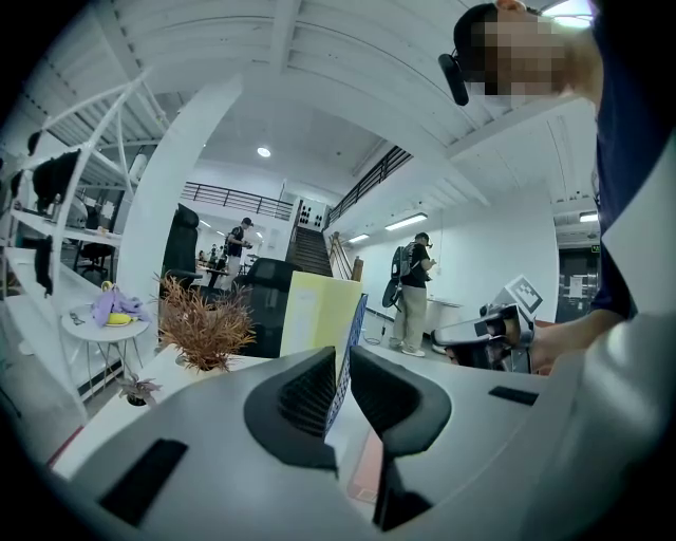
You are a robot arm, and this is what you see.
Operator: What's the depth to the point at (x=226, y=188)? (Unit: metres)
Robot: The point at (x=226, y=188) sits about 4.89 m away.
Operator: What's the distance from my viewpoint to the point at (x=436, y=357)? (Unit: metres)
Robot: 1.95 m or so.
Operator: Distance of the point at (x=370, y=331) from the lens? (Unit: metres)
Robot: 2.75 m from the camera.
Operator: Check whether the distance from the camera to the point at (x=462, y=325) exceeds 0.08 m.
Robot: yes
